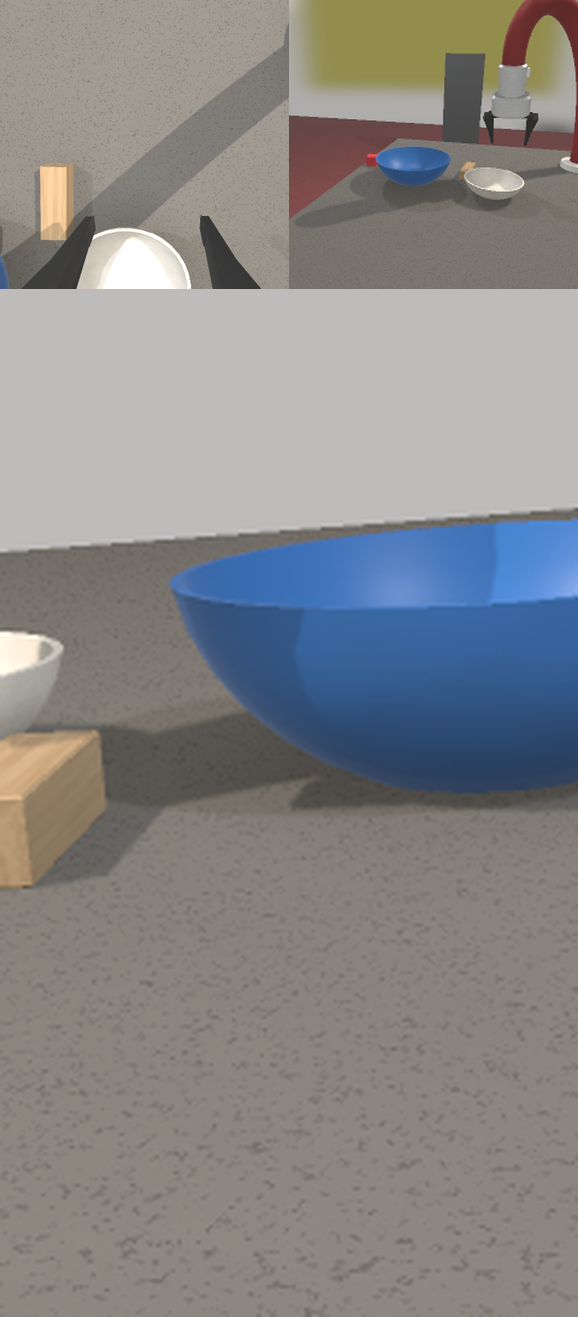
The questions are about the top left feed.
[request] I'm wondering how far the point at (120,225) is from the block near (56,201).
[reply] Approximately 73 mm.
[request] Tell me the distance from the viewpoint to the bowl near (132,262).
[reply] Approximately 253 mm.
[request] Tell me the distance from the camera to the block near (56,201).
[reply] Approximately 229 mm.
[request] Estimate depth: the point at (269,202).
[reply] Approximately 248 mm.
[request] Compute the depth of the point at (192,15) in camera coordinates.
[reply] Approximately 233 mm.
